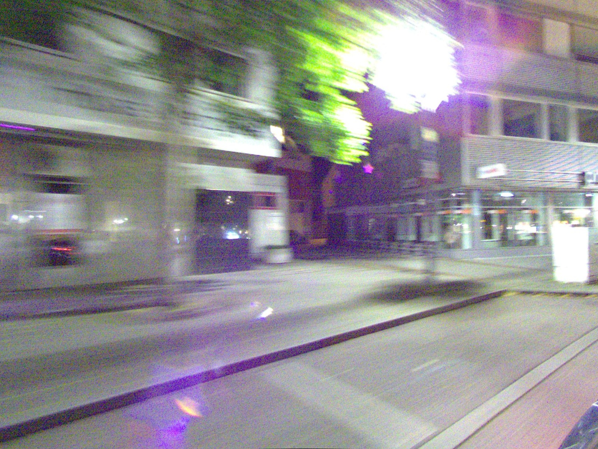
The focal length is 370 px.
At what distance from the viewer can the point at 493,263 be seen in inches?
513

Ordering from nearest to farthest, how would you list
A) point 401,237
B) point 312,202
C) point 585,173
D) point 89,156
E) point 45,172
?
point 45,172 < point 89,156 < point 585,173 < point 401,237 < point 312,202

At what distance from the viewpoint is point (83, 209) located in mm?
8610

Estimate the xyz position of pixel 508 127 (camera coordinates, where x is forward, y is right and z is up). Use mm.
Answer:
(17777, 10194, 4517)

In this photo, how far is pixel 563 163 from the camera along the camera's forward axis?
15.6 metres

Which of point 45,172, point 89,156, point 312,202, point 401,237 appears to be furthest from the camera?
point 312,202

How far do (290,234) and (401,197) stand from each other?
13509 millimetres

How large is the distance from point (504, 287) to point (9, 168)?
34.3 ft

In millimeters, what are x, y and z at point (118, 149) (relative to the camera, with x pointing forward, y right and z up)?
(9117, -4386, 1753)

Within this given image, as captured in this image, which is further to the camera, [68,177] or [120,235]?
[120,235]

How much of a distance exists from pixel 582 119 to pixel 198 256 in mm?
18246

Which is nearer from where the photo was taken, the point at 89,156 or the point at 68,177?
the point at 68,177

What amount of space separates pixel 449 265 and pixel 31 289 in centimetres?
1157

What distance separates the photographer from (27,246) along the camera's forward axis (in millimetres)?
7973

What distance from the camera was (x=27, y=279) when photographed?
7.96 meters

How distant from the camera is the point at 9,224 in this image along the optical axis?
7.78 metres

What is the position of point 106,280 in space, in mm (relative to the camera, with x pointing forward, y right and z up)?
(8878, -4538, -1274)

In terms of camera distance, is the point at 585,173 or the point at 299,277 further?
the point at 585,173

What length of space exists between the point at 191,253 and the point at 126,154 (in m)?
2.91

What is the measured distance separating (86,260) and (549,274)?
11.7 m

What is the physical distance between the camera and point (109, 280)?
892 cm

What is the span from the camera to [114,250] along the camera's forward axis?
9.04 metres

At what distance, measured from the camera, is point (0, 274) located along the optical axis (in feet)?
25.4
